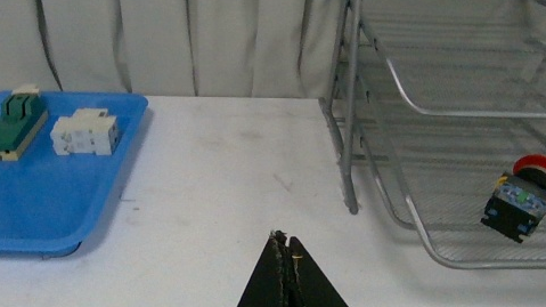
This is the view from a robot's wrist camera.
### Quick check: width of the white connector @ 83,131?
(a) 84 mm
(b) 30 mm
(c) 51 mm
(a) 84 mm

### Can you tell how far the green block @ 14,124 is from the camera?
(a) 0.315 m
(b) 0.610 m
(b) 0.610 m

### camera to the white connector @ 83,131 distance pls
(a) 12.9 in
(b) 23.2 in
(b) 23.2 in

